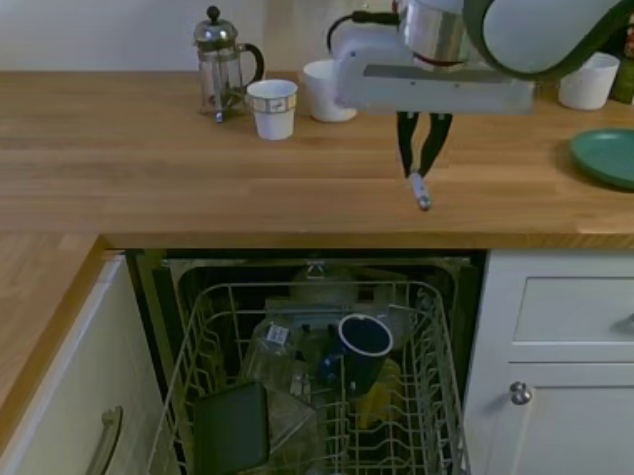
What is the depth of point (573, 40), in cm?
45.2
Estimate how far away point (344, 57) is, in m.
0.626
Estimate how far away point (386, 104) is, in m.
0.668
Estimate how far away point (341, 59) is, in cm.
62.9
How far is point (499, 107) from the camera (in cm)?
67.1
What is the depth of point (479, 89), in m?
0.654
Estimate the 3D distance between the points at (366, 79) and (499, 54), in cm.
19.6
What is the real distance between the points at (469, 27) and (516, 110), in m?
0.207
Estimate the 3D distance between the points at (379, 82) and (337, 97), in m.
0.045
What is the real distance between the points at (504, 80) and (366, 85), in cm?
13.7
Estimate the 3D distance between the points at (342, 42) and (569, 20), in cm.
24.7
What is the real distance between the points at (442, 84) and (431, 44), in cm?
6.6
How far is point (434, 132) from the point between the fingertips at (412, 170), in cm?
6.9
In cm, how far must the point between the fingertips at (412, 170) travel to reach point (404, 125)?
7.7
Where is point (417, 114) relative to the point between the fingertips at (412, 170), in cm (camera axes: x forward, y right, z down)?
-8.0, -0.3, -4.3
